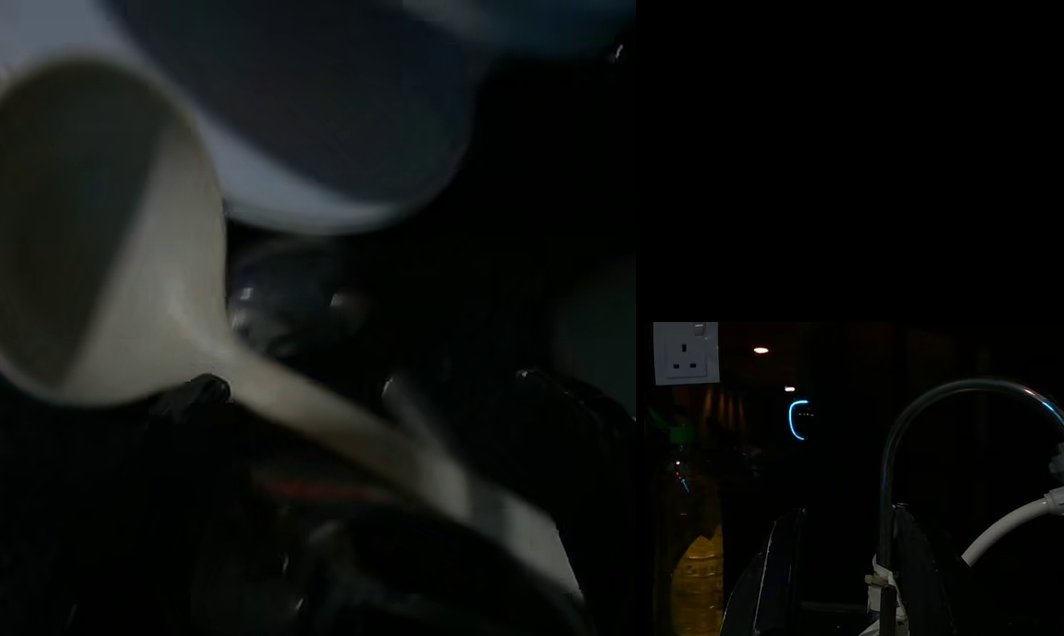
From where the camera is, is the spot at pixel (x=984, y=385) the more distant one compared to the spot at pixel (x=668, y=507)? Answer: nope
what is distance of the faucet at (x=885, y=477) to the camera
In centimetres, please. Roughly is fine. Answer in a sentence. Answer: Measured from the camera, the faucet at (x=885, y=477) is 37 cm away.
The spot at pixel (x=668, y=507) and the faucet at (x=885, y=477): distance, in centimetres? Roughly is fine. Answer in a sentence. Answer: As the crow flies, the spot at pixel (x=668, y=507) to the faucet at (x=885, y=477) is 23 cm.
